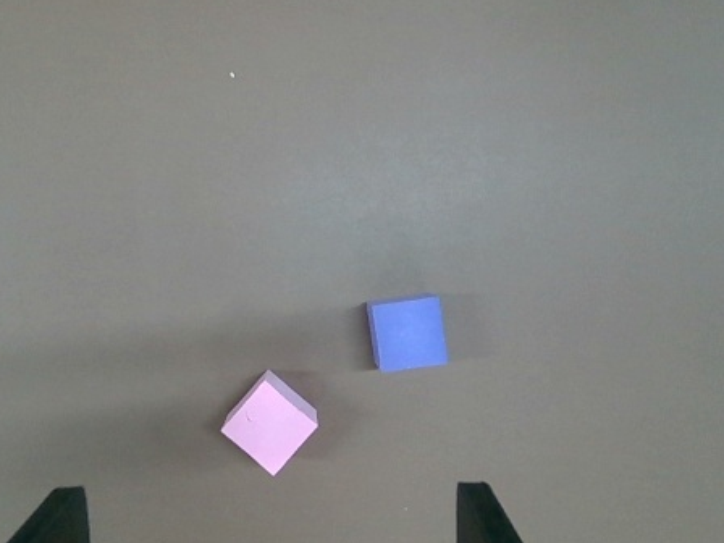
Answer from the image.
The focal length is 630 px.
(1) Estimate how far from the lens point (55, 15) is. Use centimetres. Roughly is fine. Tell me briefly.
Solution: I'd say 57 cm.
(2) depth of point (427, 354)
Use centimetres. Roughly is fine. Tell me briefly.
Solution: Looks like 55 cm.
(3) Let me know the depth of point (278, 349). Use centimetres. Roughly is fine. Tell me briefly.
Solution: Roughly 60 cm from the viewpoint.
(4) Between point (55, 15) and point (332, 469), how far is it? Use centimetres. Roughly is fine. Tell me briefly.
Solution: Straight line: 51 cm.
